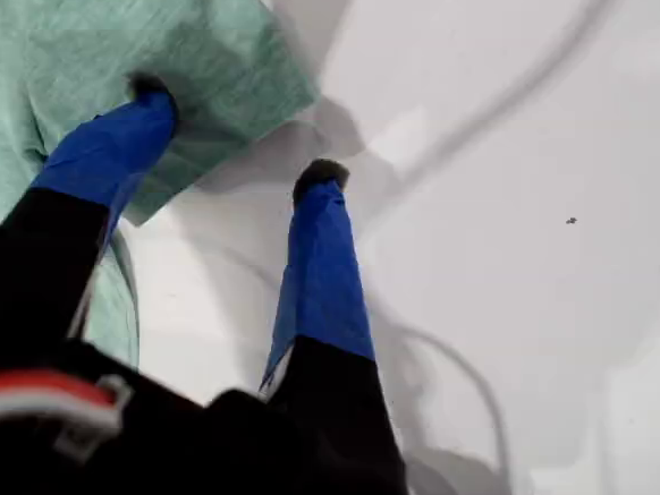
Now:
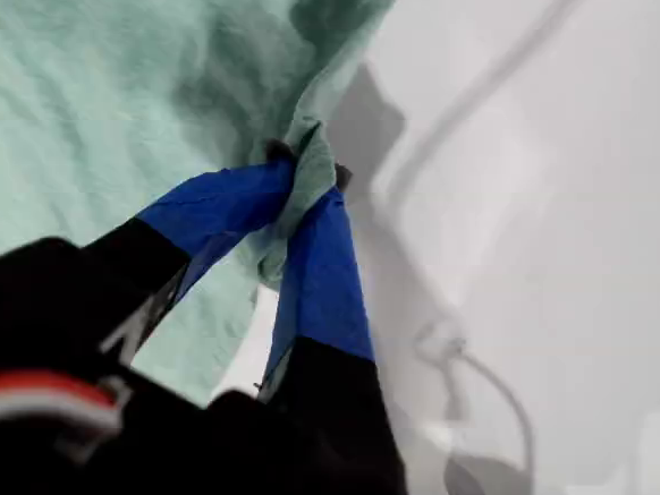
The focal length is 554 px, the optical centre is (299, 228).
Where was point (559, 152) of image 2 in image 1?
[408, 103]
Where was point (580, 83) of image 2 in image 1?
[406, 24]
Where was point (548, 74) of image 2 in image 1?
[373, 21]
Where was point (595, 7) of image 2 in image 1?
out of view
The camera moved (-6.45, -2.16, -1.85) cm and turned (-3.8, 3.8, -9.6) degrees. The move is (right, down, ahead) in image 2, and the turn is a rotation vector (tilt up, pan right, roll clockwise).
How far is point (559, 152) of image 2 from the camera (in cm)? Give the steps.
Match in image 1: (408, 103)
Lens distortion: small
Without the rotation = (408, 103) rotated by (3.8, -3.8, 9.6) degrees = (394, 83)
Parallax in x = 394 − 559 = -165 px
Pixels from centre = 394 − 299 = 95 px
Depth = (focal length × move right − pixels from centre × move ahead) ÷ parallax = (554 × (-6.45) − 95 × (-1.85)) ÷ (-165) = (-3573.3 − (-175.75)) ÷ (-165) = -3397.55 ÷ (-165) = 20.6 cm
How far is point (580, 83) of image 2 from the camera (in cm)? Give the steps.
Match in image 1: (406, 24)
Lens distortion: small
Without the rotation = (406, 24) rotated by (3.8, -3.8, 9.6) degrees = (407, 2)
Parallax in x = 407 − 580 = -173 px
Pixels from centre = 407 − 299 = 108 px
Depth = (focal length × move right − pixels from centre × move ahead) ÷ parallax = (554 × (-6.45) − 108 × (-1.85)) ÷ (-173) = (-3573.3 − (-199.8)) ÷ (-173) = -3373.5 ÷ (-173) = 19.5 cm
